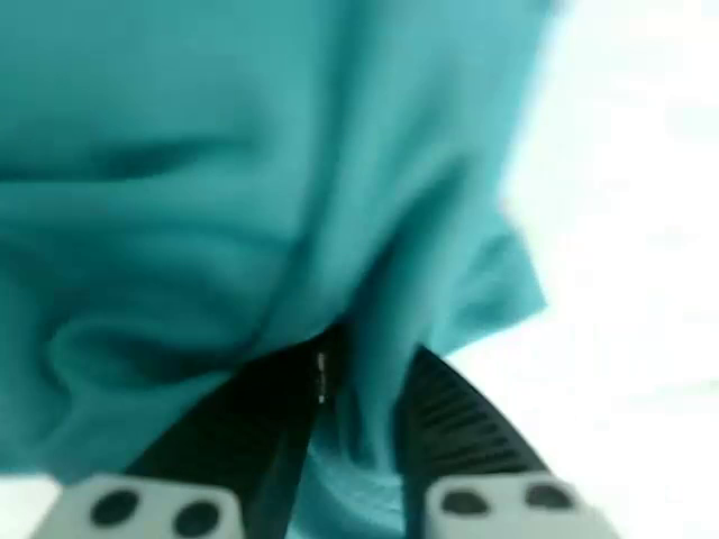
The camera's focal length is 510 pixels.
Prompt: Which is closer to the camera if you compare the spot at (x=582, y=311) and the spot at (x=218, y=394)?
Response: the spot at (x=218, y=394)

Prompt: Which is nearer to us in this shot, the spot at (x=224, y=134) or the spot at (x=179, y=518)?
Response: the spot at (x=179, y=518)

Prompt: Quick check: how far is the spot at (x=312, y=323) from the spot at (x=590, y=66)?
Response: about 8.2 centimeters

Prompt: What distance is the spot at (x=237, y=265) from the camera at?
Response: about 11.5 centimeters

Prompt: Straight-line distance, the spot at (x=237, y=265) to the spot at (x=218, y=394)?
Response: about 2.9 centimeters

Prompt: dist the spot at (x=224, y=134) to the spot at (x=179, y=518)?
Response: about 7.2 centimeters

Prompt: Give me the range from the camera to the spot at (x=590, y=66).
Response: about 10.3 centimeters

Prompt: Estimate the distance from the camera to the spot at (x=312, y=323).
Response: about 12.2 centimeters

